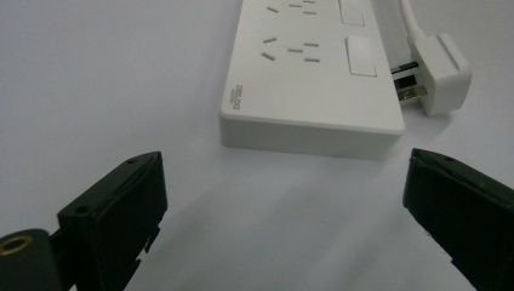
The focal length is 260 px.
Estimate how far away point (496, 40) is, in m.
0.200
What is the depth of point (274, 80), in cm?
13.1
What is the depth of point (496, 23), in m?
0.212
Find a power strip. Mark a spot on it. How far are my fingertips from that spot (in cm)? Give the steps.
Where the fingertips would meet: pixel (279, 163), depth: about 11.4 cm
Power strip: pixel (310, 104), depth: about 12.4 cm
Ahead = object depth - fingertip depth = 12.4 - 11.4 = 1.0 cm
Right of the fingertips: about 1.6 cm
Down from the fingertips: about -2.7 cm
Total distance = sqrt(ahead^2 + right^2 + down^2) = sqrt(1.0^2 + 1.6^2 + (-2.7)^2) = 3.3 cm
